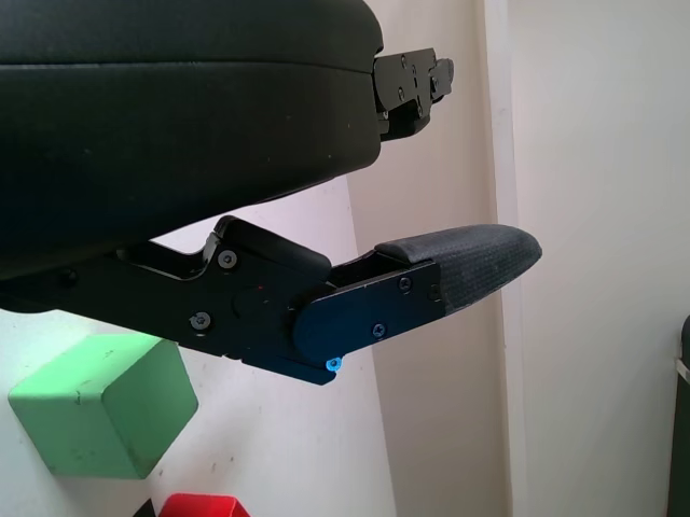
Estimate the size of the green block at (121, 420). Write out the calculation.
Physical span ≈ 6.8 cm
Edges: (71, 346), (153, 468)
Apparent span = sqrt((153 - 71)^2 + (468 - 346)^2) = 147 px
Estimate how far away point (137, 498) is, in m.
0.227
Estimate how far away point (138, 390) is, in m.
0.173
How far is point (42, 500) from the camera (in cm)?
17.7
